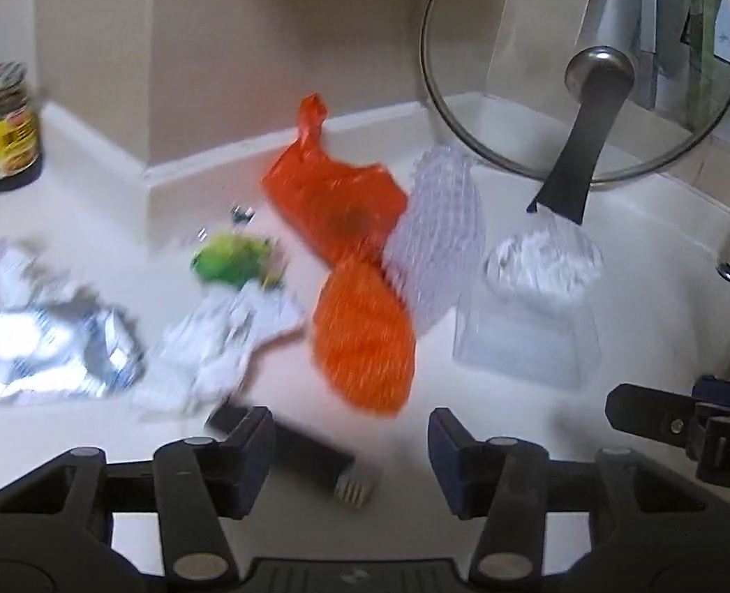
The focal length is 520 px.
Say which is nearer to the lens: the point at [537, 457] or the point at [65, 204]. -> The point at [537, 457] is closer.
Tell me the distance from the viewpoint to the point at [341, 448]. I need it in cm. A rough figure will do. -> Estimated at 23 cm.
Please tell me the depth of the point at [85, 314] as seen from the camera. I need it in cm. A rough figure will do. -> Roughly 24 cm from the viewpoint.
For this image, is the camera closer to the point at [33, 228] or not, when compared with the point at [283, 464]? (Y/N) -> N.
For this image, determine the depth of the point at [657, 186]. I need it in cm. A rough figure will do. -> It's roughly 53 cm from the lens.
